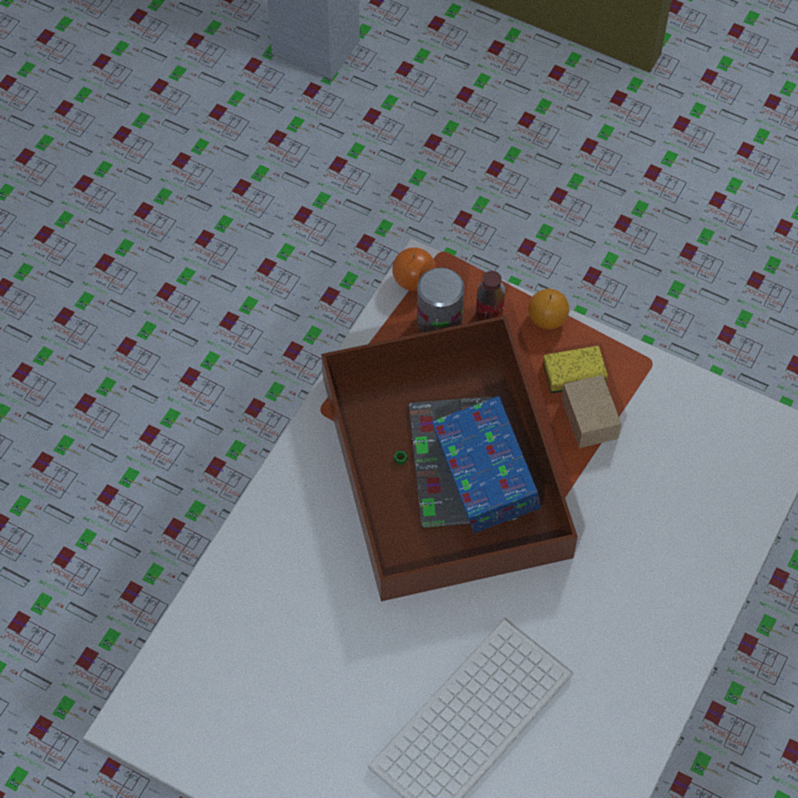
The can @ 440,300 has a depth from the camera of 287 centimeters.
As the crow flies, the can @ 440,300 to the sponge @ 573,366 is 24 centimeters.
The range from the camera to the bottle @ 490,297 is 290 centimeters.
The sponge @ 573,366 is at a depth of 291 centimeters.
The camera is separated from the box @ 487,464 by 276 centimeters.
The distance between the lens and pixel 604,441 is 287 centimeters.
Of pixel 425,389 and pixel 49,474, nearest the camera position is pixel 425,389.
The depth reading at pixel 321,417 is 289 centimeters.
